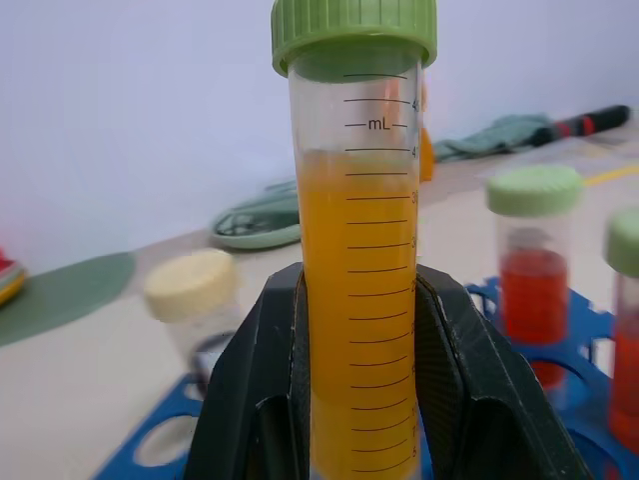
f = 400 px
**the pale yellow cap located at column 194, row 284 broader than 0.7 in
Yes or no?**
yes

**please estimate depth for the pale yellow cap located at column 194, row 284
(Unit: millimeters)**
The depth is 147 mm.

